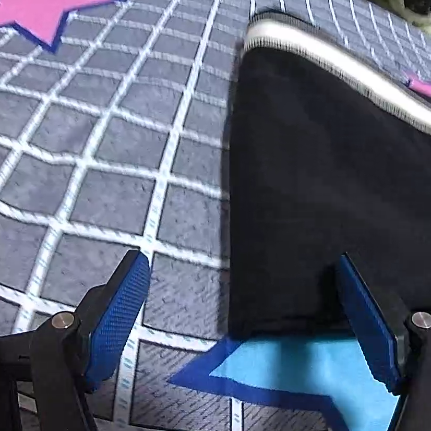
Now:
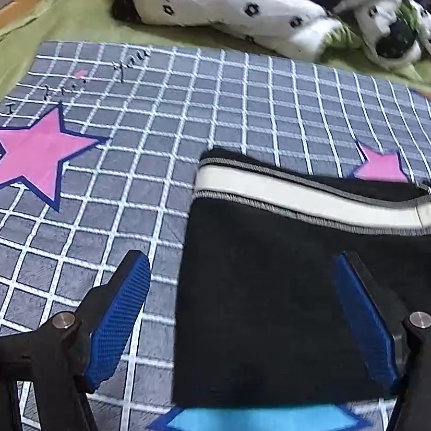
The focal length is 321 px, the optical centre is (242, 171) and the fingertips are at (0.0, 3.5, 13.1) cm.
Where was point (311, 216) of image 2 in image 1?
[382, 101]
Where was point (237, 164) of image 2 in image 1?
[299, 24]
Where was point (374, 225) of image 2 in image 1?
out of view
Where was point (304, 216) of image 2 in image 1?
[375, 99]
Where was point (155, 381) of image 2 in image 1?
[190, 290]
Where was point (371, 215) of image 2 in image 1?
out of view
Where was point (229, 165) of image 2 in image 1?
[291, 23]
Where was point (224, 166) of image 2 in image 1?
[285, 23]
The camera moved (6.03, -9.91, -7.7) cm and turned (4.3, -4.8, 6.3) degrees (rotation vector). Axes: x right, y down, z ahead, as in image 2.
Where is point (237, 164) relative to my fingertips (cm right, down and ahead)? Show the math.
In image 1: (299, 24)
Lens distortion: too large to triangulate
Depth: about 32.4 cm
Right of the camera = (x - centre x) * depth / focal length = (237 - 242) * 32.4 / 321 = -0.5 cm
Down from the camera = (y - centre y) * depth / focal length = (164 - 171) * 32.4 / 321 = -0.7 cm
Offset = (right, down, depth) - fingertips = (-0.5, -0.7, 32.4) - (0.0, 3.5, 13.1) = (-0.5, -4.2, 19.3) cm
Is that point where the fingertips would close? no
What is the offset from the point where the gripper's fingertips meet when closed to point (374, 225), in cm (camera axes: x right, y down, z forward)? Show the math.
In image 1: out of view, so can't triangulate
Depth: about 31.8 cm
Right of the camera: about 14.1 cm
Down from the camera: about 5.7 cm
Offset = (right, down, depth) - fingertips = (14.1, 5.7, 31.8) - (0.0, 3.5, 13.1) = (14.1, 2.2, 18.7) cm
Is that point where the fingertips would close? no
